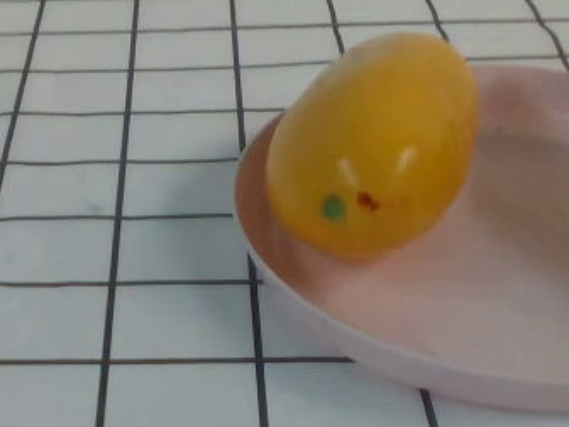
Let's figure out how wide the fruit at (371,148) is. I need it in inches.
Somewhere near 2.3 inches.
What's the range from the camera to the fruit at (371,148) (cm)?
Roughly 29.9 centimetres.
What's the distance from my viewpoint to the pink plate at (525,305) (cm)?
Estimated at 32.7 centimetres.
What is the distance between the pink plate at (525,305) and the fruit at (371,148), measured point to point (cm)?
About 7.6 centimetres, straight-line.
